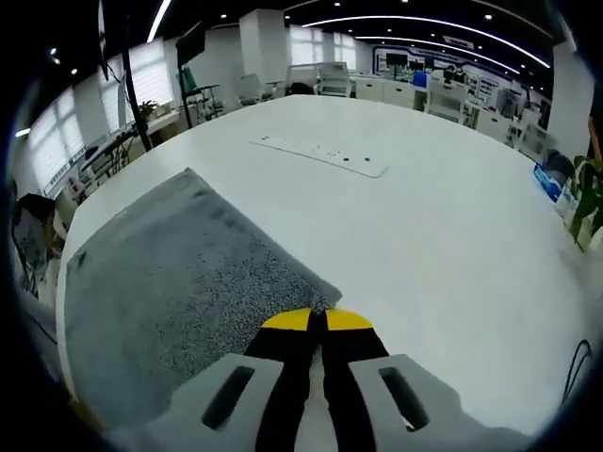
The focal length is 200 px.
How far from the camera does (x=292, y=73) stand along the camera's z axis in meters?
2.34

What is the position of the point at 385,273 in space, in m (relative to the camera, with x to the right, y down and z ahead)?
(0.063, 0.045, 0.157)

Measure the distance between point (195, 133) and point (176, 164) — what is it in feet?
0.91

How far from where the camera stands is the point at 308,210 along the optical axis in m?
0.22

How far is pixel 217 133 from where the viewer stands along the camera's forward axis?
1.684 feet

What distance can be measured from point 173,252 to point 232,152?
0.27 metres

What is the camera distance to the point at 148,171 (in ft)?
1.25

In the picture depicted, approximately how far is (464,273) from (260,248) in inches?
7.64

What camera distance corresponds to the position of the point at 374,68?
16.075ft

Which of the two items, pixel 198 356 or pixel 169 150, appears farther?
pixel 169 150

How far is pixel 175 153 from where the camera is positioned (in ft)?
1.46

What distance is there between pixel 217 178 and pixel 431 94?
260.6 centimetres

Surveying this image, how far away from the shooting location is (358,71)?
5.01m

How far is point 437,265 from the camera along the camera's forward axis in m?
0.15

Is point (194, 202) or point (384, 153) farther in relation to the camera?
point (384, 153)

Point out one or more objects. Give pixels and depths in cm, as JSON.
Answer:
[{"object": "long white power strip", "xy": [320, 155], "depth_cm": 32.0}]

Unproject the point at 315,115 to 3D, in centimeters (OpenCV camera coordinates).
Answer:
(1.1, -31.3, 53.8)
